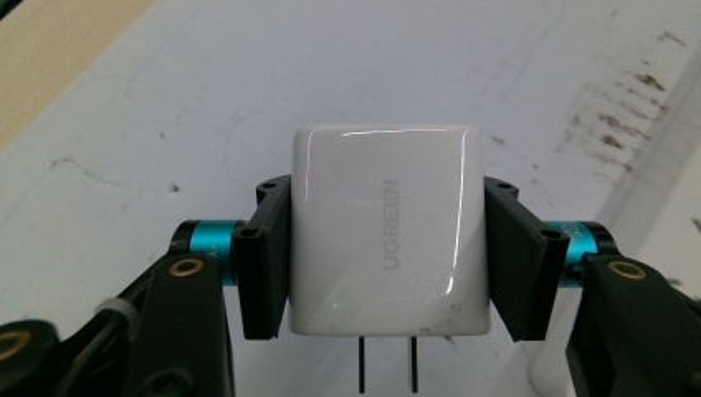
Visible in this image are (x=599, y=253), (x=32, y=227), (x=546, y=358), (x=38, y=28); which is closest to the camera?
(x=599, y=253)

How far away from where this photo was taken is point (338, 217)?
94 millimetres

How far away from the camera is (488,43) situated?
0.681ft

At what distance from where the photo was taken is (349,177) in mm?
96

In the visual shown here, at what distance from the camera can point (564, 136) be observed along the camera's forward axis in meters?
0.193

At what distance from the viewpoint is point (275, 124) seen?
0.648 feet

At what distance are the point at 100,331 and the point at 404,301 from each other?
64 millimetres

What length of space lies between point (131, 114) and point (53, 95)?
5.0 centimetres

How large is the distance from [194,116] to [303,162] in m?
0.131

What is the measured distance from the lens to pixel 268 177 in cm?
19.0

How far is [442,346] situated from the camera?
16.8 centimetres

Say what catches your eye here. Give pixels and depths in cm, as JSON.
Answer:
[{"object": "white UGREEN charger", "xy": [386, 227], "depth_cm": 9.3}]

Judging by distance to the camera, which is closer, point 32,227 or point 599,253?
point 599,253

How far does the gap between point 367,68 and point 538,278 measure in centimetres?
16.2

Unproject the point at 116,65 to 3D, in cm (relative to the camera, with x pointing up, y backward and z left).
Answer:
(7.8, -20.8, 13.7)

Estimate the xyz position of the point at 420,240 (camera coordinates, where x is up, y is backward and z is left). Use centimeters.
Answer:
(-1.1, -9.2, -1.8)

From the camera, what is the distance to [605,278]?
0.221ft

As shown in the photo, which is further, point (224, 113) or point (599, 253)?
point (224, 113)
